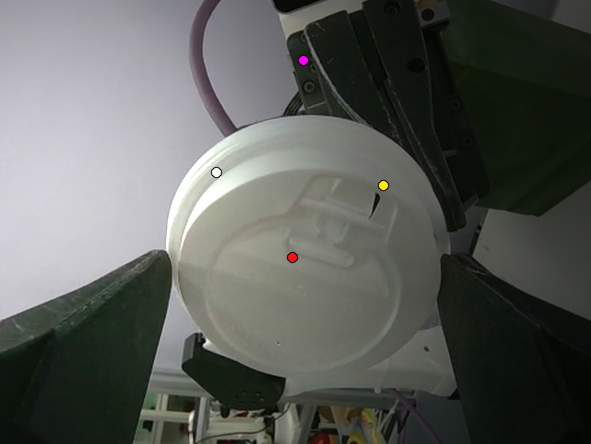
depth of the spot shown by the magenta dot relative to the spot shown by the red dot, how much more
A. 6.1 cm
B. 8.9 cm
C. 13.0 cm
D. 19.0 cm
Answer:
B. 8.9 cm
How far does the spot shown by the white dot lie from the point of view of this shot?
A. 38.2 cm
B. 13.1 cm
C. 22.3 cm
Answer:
B. 13.1 cm
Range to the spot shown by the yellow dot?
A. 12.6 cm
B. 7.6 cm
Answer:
A. 12.6 cm
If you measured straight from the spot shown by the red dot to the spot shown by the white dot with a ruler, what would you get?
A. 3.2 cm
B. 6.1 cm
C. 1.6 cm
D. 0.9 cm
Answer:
A. 3.2 cm
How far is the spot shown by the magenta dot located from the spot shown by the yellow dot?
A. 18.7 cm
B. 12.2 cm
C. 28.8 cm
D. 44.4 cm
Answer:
B. 12.2 cm
